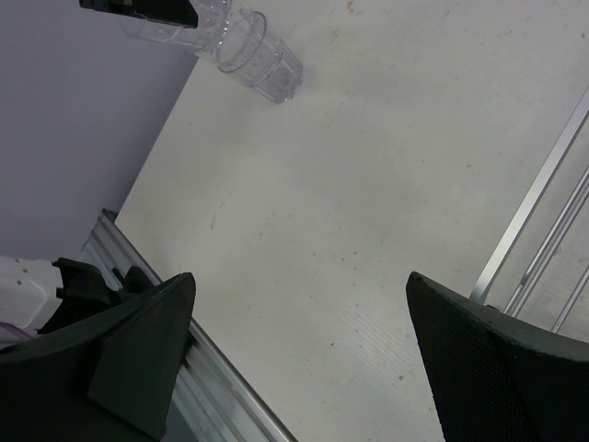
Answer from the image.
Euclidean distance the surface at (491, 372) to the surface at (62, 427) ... 8.9 cm.
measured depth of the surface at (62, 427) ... 6.8 cm.
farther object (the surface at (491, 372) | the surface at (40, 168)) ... The surface at (40, 168).
